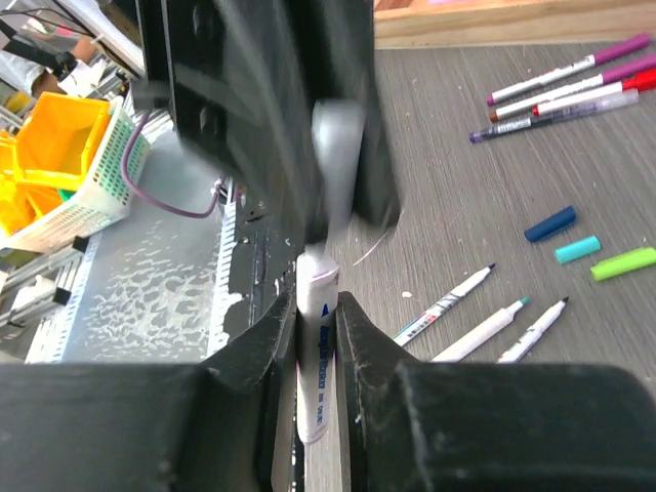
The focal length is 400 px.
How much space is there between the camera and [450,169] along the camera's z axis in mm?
420

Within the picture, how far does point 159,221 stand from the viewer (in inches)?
27.15

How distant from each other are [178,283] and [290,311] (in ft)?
1.638

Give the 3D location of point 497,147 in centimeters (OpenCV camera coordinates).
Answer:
(17.6, -10.4, 40.2)

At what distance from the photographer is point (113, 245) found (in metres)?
0.741

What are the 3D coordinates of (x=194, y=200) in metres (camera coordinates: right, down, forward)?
(-0.212, -0.083, 0.664)

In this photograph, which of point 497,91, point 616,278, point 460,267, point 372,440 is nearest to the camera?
point 372,440

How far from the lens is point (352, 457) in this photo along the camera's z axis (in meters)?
0.067

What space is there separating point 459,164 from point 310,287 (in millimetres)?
351

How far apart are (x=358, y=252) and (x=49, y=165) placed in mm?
650

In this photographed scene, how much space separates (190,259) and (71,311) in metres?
0.295

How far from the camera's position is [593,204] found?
32.7cm

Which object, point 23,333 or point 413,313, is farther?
point 23,333

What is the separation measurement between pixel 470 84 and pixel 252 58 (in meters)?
0.434

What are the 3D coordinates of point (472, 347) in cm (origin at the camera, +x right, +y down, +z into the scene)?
(12.0, 7.8, 32.3)

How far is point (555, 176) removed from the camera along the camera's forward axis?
35.6 cm

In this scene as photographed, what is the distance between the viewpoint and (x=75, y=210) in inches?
27.81

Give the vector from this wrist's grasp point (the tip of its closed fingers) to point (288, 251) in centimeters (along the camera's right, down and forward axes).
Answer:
(-3.9, -1.7, 34.3)

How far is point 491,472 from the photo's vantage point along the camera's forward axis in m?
0.029

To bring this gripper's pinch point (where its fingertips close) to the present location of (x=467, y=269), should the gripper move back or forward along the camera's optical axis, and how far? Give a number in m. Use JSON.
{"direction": "forward", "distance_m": 0.210}

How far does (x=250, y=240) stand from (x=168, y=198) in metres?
0.265

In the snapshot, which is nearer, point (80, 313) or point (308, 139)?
point (308, 139)

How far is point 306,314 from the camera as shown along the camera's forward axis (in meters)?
0.120

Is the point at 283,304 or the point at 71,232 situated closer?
the point at 283,304

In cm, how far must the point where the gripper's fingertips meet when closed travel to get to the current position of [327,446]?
25.5

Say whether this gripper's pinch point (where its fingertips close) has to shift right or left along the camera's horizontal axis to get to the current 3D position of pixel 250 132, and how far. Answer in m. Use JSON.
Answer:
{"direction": "left", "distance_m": 0.018}

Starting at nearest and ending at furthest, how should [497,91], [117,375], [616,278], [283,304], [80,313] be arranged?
[117,375], [283,304], [616,278], [497,91], [80,313]
